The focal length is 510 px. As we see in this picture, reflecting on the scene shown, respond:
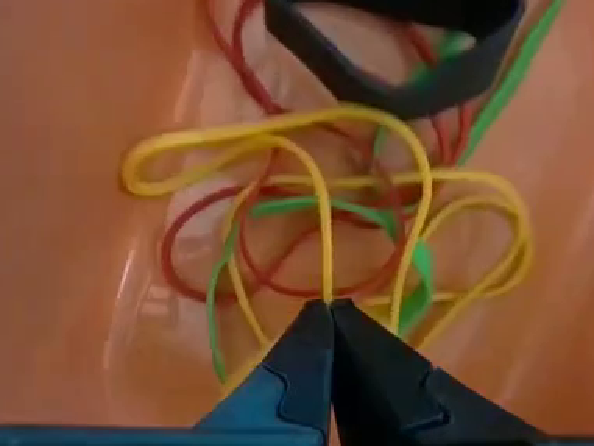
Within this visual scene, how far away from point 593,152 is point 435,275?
0.168 ft

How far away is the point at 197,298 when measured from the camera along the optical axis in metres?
0.128

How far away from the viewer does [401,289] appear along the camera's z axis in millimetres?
127

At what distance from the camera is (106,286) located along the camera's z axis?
12.0cm

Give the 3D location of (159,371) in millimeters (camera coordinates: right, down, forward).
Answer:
(-36, 39, 129)

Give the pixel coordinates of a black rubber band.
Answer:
(396,21)

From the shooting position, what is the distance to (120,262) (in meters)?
0.123

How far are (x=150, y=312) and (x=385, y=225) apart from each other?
0.064 metres

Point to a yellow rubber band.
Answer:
(325, 225)

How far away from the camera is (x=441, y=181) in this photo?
0.127 metres

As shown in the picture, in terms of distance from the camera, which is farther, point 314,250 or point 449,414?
point 314,250

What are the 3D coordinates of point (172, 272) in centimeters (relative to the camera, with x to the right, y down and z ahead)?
(-3.2, 1.3, 12.7)

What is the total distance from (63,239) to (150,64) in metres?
0.043

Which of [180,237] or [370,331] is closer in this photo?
[370,331]

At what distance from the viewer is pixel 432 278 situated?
5.14 inches

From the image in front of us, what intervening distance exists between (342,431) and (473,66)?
0.250ft

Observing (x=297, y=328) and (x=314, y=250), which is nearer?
(x=297, y=328)

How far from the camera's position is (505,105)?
5.15 inches

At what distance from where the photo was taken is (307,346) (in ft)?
0.266
